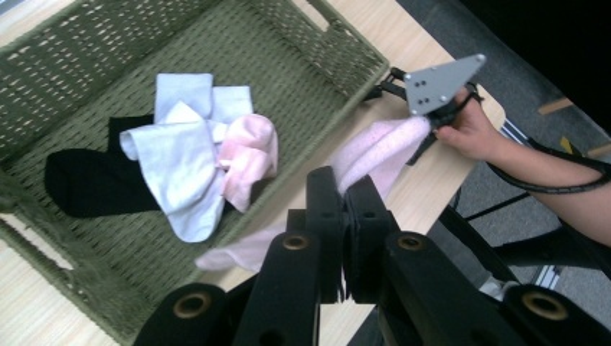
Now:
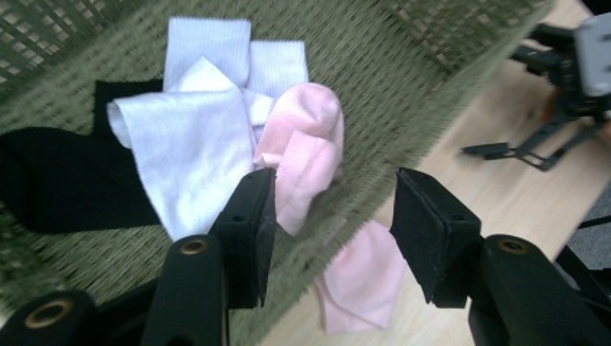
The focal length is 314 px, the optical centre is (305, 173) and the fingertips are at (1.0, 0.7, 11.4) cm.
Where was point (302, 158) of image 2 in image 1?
[243, 162]
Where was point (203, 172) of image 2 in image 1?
[183, 172]
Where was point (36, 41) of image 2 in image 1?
[70, 93]
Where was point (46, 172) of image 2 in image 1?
[78, 177]
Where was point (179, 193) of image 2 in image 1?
[167, 185]
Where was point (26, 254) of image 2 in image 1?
[68, 232]
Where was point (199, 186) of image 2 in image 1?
[180, 181]
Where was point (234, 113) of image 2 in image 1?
[201, 135]
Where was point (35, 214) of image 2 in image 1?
[71, 205]
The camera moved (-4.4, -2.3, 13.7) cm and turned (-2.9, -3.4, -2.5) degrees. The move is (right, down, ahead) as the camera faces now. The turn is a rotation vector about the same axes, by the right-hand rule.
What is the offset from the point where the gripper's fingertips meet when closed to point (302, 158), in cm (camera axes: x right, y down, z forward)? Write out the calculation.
Same point in image 1: (243, 162)
Lens distortion: small
Without the rotation = (243, 162) rotated by (2.9, 3.4, 2.5) degrees = (263, 144)
Disparity in x = 263 - 302 = -39 px
Pixels from centre = 263 - 305 = -42 px
Depth = (focal length · move right - pixels from centre · move ahead) / disparity = (314 · (-4.4) - (-42) · 13.7) / (-39) = (-1381.6 - (-575.4)) / (-39) = -806.2 / (-39) = 20.7 cm
Right of the camera = (x - centre x) · depth / focal length = (302 - 305) · 20.7 / 314 = -0.2 cm
Down from the camera = (y - centre y) · depth / focal length = (158 - 173) · 20.7 / 314 = -1.0 cm
Offset = (right, down, depth) - fingertips = (-0.2, -1.0, 20.7) - (1.0, 0.7, 11.4) = (-1.2, -1.7, 9.3) cm
Between the fingers? no
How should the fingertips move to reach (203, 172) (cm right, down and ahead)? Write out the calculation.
Same point in image 1: (183, 172)
Lens distortion: small, but the parallax is too slight for a reliable depth
Depth ≈ 21.9 cm
Right of the camera = (x - centre x) · depth / focal length = (203 - 305) · 21.9 / 314 = -7.1 cm
Down from the camera = (y - centre y) · depth / focal length = (172 - 173) · 21.9 / 314 = -0.1 cm
Offset = (right, down, depth) - fingertips = (-7.1, -0.1, 21.9) - (1.0, 0.7, 11.4) = (-8.1, -0.8, 10.5) cm
Between the fingers? no
